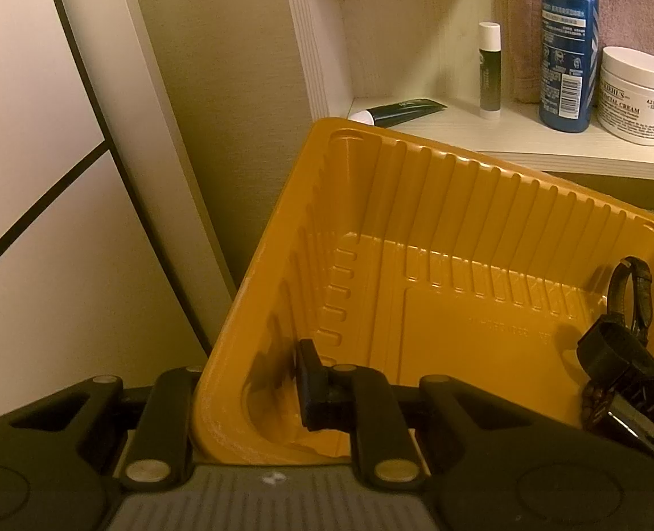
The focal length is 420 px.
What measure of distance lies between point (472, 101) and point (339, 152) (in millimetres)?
147

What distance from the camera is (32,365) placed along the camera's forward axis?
10.16 inches

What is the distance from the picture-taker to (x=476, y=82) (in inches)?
12.13

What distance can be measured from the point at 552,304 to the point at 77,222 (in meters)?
0.357

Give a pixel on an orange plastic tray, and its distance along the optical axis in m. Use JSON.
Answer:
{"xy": [398, 205], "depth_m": 0.256}

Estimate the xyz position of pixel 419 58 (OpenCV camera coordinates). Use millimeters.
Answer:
(76, -160, 306)

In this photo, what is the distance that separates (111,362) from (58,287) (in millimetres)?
102

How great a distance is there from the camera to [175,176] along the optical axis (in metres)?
0.372

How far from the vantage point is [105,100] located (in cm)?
31.9

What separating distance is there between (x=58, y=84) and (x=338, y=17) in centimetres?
22.4

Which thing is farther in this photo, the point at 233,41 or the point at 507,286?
the point at 233,41

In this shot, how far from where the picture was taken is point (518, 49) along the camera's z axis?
27.3 centimetres

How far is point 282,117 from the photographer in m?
0.369

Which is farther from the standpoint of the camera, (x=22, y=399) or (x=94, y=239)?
(x=94, y=239)

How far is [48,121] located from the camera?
0.864 feet

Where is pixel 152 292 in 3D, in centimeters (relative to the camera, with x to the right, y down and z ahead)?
(-17.9, 2.9, 41.8)

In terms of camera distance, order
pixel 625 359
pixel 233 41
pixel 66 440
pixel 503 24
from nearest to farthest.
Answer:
pixel 66 440 → pixel 625 359 → pixel 503 24 → pixel 233 41

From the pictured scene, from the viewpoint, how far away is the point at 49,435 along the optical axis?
6.1 centimetres
